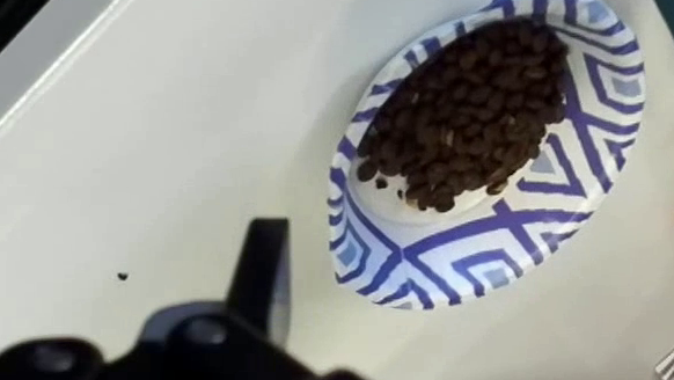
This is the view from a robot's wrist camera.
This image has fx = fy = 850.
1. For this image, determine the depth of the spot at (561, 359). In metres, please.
Close to 0.529 metres.
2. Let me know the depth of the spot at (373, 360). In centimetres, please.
It's roughly 43.7 centimetres from the lens.
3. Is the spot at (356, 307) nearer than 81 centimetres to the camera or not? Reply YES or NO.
YES.
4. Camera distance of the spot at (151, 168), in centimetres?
I'd say 30.6 centimetres.
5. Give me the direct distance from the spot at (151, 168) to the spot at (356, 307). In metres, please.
Just about 0.140 metres.
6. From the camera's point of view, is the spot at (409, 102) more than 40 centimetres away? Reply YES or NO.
NO.
